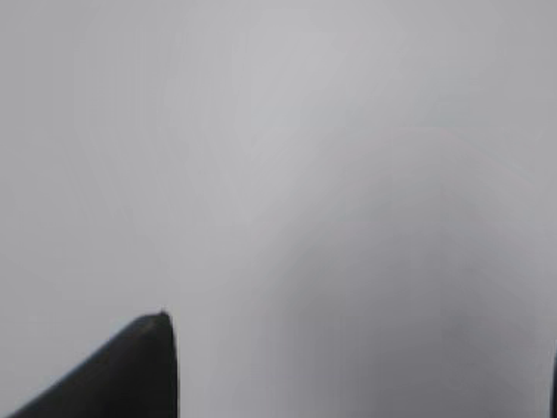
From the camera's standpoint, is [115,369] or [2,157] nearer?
[115,369]

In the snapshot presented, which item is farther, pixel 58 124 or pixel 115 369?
pixel 58 124

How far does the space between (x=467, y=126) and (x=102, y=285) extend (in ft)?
0.56

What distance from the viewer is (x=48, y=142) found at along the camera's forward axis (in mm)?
328

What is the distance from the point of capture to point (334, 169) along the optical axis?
312mm

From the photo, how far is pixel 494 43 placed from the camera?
30.3cm

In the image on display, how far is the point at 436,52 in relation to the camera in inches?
12.04

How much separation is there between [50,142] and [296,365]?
14.4 cm

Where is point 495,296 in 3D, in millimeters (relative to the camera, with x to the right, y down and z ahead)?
(93, 37, 304)

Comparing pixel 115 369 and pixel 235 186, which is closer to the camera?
pixel 115 369

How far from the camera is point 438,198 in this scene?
1.006ft

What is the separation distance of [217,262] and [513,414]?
0.14 m

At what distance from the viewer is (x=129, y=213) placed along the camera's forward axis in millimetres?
324

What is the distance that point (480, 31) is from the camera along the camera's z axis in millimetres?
303

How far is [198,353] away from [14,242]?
9.3cm

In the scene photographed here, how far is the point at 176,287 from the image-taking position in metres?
0.32

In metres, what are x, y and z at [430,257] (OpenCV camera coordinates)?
(0.065, 0.021, 0.308)

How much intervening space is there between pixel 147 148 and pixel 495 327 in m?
0.17

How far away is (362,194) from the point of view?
0.31 m

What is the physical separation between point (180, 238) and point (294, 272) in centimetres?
5.2

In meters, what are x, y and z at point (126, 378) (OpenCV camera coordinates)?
(-0.020, 0.022, 0.100)
